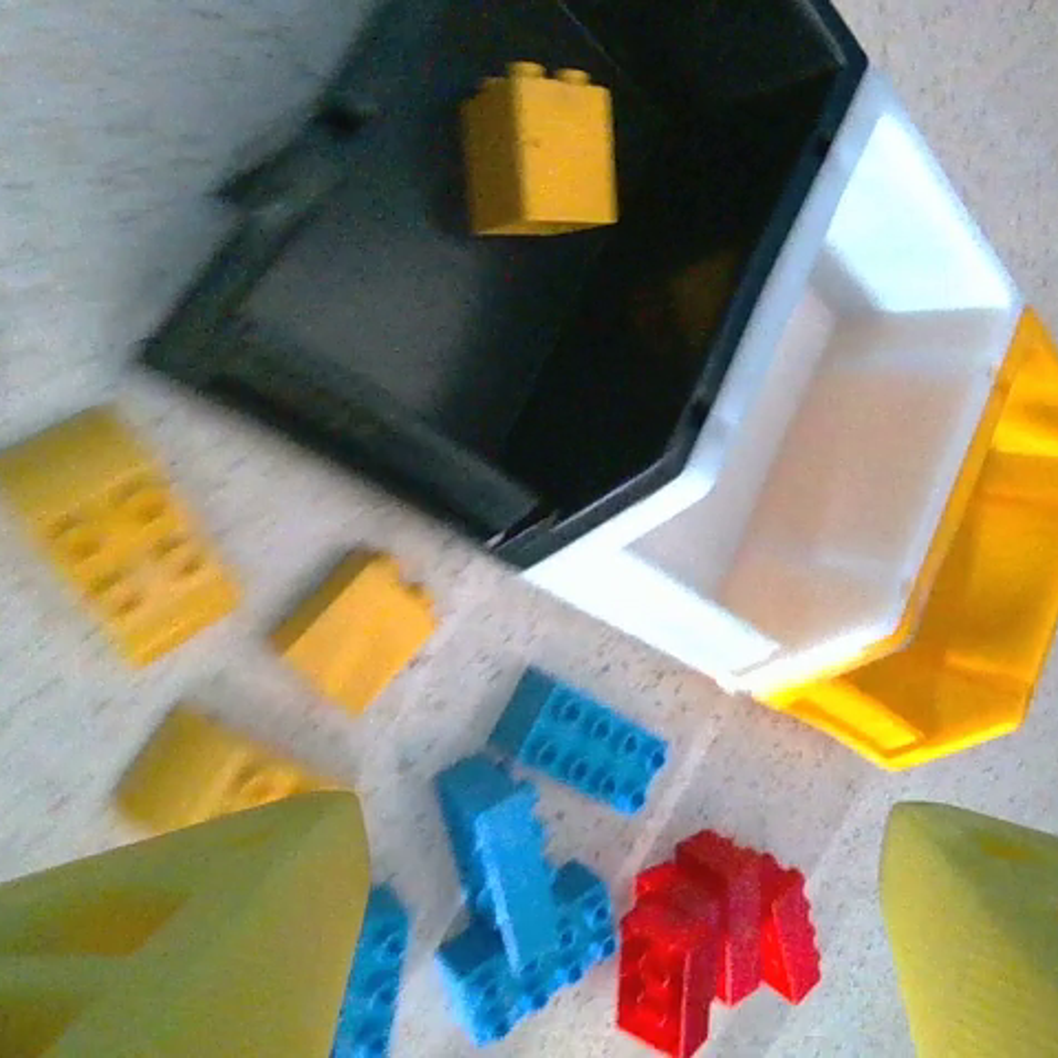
Question: To pick up the studded blue brick near (x=554, y=728), how wide is it across?
Answer: 2.9 cm

Question: The yellow brick near (x=89, y=494) — how long is it?
Answer: 6.0 cm

Question: I'd like the distance from the camera to the yellow brick near (x=89, y=494).
Answer: 19.9 cm

Question: Quick one: depth of the studded blue brick near (x=554, y=728)?
Answer: 29.3 cm

